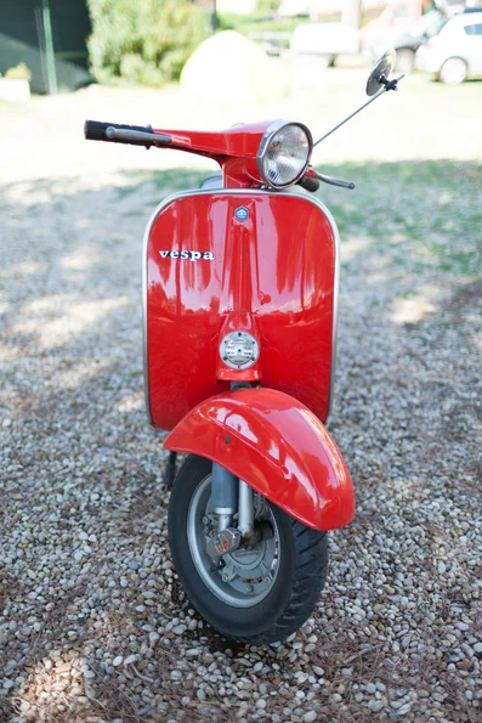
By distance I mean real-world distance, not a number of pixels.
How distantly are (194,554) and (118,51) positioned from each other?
1241 centimetres

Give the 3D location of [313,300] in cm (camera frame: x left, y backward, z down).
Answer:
(-23, -221, -19)

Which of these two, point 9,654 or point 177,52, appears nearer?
point 9,654

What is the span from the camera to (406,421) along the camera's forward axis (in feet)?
10.5

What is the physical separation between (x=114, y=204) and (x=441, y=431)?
446cm

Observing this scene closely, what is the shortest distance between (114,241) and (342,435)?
128 inches

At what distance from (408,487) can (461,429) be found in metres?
0.54

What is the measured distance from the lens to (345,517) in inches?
68.5

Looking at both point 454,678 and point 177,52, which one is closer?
point 454,678

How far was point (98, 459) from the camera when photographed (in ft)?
9.59

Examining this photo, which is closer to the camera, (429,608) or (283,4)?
(429,608)

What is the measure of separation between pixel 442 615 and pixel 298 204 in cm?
135

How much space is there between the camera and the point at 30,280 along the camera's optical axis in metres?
4.85

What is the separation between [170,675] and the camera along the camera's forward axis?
1930 millimetres

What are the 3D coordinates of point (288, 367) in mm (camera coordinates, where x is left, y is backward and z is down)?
(-154, -2248, 20)

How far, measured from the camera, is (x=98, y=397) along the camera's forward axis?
3.41 m

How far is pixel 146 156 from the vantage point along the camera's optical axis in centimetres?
858

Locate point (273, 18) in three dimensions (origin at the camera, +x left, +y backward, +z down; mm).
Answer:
(-1198, -25224, -12510)

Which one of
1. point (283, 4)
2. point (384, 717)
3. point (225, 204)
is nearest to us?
point (384, 717)

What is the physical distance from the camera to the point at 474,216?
592 centimetres

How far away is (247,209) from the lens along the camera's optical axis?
6.95 ft

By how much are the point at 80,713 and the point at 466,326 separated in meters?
3.15

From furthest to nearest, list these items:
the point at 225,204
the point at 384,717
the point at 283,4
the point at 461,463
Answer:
the point at 283,4, the point at 461,463, the point at 225,204, the point at 384,717
